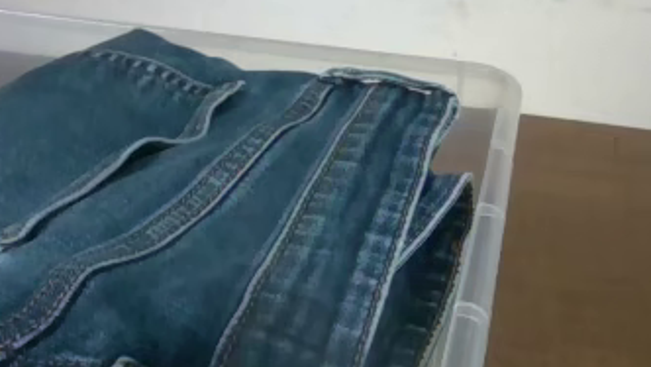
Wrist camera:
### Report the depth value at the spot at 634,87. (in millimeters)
Around 565 mm

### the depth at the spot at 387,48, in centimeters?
Around 62.3 cm

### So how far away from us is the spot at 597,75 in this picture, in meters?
Around 0.571 m

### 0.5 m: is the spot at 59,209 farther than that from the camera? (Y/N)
N

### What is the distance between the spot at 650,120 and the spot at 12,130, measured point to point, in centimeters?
Around 53.1 cm

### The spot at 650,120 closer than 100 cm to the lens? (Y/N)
Y

